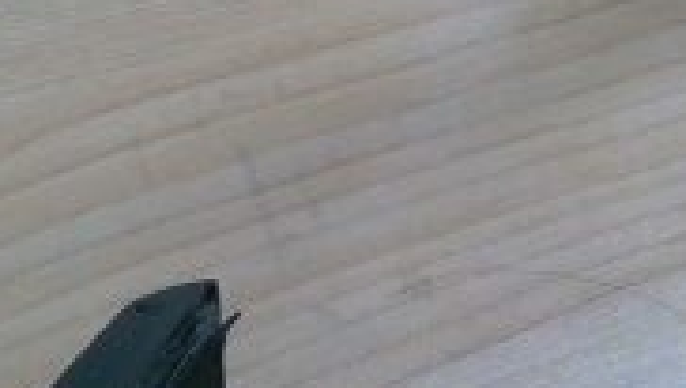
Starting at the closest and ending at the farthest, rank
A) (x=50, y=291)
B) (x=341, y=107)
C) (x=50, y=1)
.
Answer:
(x=50, y=291) → (x=341, y=107) → (x=50, y=1)

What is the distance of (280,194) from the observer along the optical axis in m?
0.155

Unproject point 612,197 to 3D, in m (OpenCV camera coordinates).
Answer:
(0.050, 0.001, 0.150)

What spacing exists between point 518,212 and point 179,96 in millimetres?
72

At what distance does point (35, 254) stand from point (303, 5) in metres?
0.079

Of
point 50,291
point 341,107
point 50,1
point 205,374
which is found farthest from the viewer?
point 50,1

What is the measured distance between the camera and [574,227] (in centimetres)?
14.6

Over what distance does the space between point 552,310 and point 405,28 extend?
0.242ft

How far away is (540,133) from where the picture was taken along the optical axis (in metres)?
0.160

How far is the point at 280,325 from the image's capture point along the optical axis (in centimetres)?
13.7

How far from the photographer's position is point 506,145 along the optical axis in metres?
0.159

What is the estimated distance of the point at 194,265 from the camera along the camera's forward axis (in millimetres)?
146

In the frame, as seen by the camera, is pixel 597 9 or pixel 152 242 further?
pixel 597 9

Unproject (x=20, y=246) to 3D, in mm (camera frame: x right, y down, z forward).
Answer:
(-58, 10, 150)

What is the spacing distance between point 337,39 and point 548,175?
0.055 metres

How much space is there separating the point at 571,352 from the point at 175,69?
3.90 inches

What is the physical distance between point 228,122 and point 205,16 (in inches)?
1.24

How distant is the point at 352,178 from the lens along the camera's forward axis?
6.13 inches

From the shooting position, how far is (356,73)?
0.173 metres

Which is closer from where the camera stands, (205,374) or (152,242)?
(205,374)

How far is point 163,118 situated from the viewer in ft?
0.550

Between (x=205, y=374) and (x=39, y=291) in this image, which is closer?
(x=205, y=374)

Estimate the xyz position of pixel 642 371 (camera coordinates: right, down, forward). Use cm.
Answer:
(4.9, 2.9, 12.8)
